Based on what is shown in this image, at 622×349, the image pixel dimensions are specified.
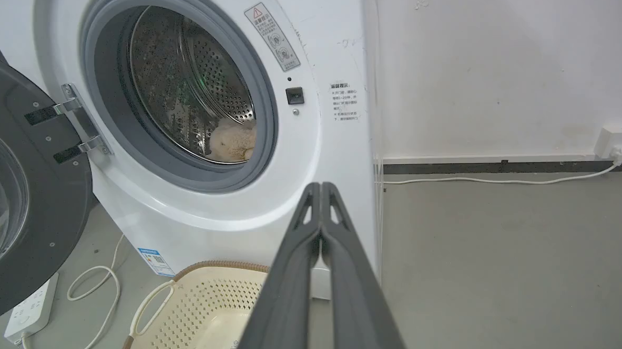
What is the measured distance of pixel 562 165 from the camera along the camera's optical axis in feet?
2.493

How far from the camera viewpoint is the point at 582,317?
1.508 ft

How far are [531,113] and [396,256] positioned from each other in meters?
0.580

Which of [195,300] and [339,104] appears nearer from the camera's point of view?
[339,104]

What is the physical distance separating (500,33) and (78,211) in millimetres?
1038

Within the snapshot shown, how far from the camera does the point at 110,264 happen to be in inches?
32.52

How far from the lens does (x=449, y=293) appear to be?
55.9 centimetres

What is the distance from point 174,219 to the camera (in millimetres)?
538

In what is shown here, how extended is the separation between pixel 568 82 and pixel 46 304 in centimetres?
157.1

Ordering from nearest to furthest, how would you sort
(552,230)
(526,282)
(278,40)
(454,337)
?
(278,40) < (454,337) < (526,282) < (552,230)

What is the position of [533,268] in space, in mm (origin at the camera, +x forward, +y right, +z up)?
(563, 511, -216)

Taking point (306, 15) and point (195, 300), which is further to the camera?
point (195, 300)

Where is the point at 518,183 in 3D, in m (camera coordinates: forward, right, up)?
(0.790, 0.658, -0.028)

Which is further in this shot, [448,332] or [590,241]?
[590,241]

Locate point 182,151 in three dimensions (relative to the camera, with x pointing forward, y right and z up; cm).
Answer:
(56.0, -27.9, 5.1)

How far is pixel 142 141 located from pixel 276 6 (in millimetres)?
377

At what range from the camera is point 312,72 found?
300 mm

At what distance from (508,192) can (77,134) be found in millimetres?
1084

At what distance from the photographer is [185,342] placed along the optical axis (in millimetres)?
538

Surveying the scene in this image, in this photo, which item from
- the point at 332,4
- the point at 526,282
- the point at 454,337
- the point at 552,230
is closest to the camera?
the point at 332,4

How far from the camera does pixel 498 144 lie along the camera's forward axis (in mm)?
794

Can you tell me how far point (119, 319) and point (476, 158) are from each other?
44.90 inches

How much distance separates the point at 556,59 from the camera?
640 mm
